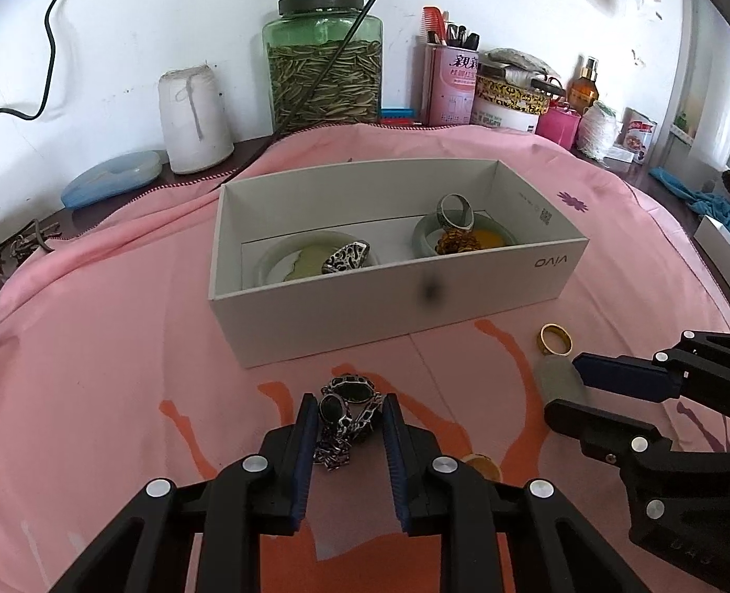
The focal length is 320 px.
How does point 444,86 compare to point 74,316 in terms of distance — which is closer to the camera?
point 74,316

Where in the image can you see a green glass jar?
[317, 64]

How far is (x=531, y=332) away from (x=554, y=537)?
125 mm

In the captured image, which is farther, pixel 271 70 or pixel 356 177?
pixel 271 70

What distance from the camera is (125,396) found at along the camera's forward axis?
0.399 ft

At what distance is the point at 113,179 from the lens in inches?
10.49

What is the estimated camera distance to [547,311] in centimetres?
16.6

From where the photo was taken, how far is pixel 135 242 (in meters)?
0.195

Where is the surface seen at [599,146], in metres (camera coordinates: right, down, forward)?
(0.379, -0.251, 0.375)

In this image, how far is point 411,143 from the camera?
0.303m

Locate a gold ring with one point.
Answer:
(556, 340)

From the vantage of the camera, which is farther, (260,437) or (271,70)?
(271,70)

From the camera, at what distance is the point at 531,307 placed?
16.8cm

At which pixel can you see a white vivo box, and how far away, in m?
[392,300], 0.131 m

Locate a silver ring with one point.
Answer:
(456, 212)

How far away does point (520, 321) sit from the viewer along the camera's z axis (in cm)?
16.1

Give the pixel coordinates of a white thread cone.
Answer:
(194, 117)

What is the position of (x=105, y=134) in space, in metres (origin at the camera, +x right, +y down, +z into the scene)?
(-0.311, -0.210, 0.259)

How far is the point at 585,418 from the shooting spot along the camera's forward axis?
10.2cm

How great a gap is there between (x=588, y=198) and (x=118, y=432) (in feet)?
1.424

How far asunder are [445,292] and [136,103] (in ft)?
1.294

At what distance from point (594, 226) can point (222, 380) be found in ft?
1.031

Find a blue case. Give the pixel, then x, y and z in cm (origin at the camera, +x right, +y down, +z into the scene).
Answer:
(111, 179), at (-28.6, -14.3, 26.6)
